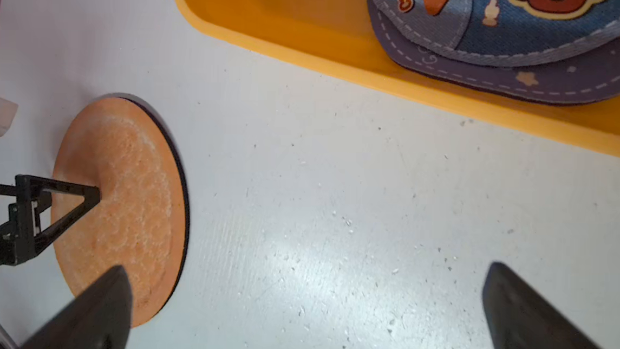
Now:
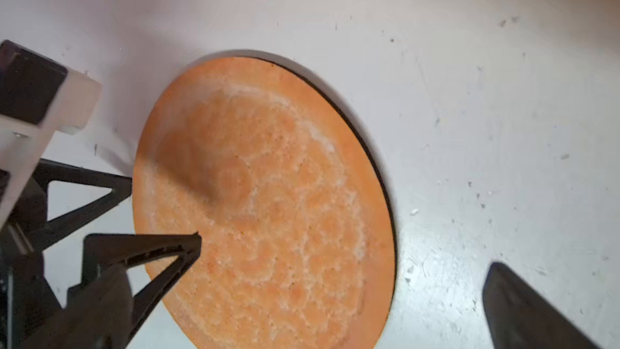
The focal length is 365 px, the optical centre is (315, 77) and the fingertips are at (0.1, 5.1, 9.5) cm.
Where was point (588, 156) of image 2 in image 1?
[527, 232]
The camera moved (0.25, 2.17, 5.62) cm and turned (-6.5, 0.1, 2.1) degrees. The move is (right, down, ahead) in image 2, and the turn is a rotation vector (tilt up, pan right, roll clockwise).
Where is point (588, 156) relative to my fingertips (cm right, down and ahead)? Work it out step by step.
In image 1: (527, 232)
Lens distortion: small
With the camera's turn undone = (527, 232) rotated by (6.5, -0.1, -2.1) degrees = (523, 178)
Parallax in x = 523 - 588 = -65 px
Pixels from centre = 523 - 315 = 208 px
Depth = (focal length · move right - pixels from centre · move ahead) / parallax = (365 · 0.25 - 208 · 5.62) / (-65) = (91.25 - 1168.96) / (-65) = -1077.71 / (-65) = 16.6 cm
Right of the camera ≈ 12.5 cm
Down from the camera ≈ 3.4 cm
From the fingertips = (right, down, depth) - fingertips = (12.5, 3.4, 16.6) - (0.1, 5.1, 9.5) = (12.4, -1.7, 7.1) cm
If I closed now, would that point be between the fingertips? no
